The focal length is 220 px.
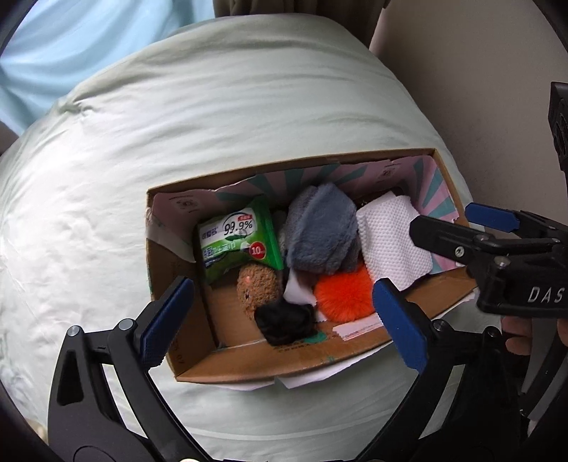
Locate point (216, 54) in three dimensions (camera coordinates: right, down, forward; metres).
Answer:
(-0.149, -0.355, 0.356)

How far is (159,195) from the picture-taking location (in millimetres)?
174

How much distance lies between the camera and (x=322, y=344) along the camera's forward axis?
0.16 meters

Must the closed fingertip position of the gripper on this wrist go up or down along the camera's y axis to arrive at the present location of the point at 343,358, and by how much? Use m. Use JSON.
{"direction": "down", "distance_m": 0.061}

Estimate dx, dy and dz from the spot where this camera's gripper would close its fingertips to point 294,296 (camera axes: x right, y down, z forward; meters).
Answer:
(0.009, 0.043, 0.083)

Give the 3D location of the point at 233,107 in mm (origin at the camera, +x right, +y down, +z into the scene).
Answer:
(-85, -182, 317)

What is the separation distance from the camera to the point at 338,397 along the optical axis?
0.20m

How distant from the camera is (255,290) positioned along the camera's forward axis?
0.19 m

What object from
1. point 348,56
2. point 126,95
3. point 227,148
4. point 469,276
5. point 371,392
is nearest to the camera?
point 469,276

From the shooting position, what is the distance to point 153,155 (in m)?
0.29

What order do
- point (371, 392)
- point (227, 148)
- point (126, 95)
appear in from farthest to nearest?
1. point (126, 95)
2. point (227, 148)
3. point (371, 392)

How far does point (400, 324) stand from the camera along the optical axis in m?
0.08

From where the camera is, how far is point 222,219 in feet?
0.69

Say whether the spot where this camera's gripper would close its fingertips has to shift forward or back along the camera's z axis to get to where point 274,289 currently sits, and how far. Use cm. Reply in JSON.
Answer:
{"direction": "forward", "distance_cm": 6.9}

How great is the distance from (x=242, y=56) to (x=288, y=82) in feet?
0.43

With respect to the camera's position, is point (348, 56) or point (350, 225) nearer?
point (350, 225)

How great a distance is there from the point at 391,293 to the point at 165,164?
0.32m

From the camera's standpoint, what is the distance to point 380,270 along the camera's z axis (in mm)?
203

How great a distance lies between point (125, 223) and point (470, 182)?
2.347 ft

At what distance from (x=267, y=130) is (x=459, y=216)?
27.7cm

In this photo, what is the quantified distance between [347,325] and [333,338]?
2.7 cm

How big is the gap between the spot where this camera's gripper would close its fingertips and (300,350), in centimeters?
8.1

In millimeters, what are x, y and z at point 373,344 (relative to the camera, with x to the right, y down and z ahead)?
(63, 89, 130)

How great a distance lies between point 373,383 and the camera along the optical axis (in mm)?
208

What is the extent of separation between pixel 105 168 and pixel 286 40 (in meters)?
0.45

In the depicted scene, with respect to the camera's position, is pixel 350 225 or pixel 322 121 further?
pixel 322 121
